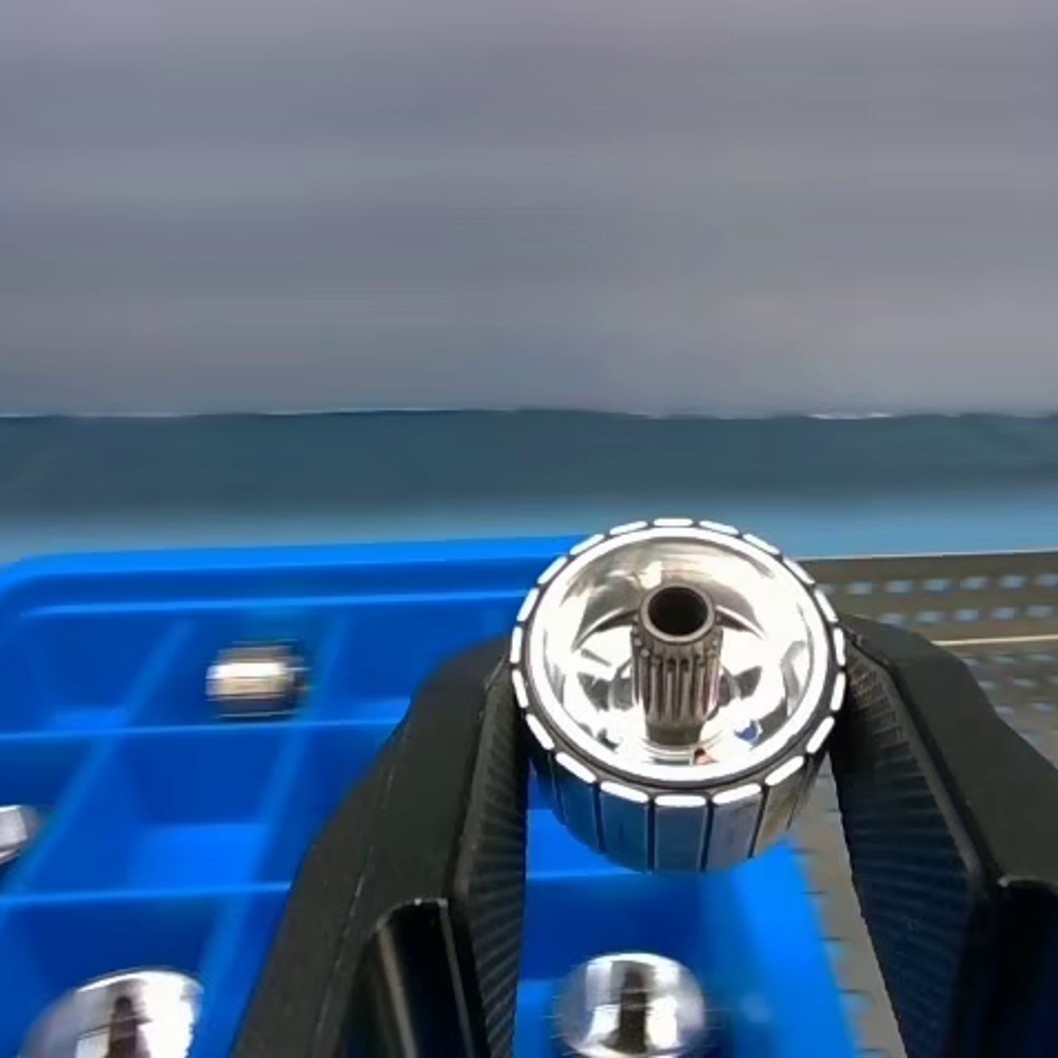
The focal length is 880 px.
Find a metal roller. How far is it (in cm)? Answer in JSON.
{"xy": [679, 688], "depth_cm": 8.1}
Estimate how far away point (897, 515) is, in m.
0.430
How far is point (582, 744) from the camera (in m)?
0.080
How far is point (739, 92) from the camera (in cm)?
43.6
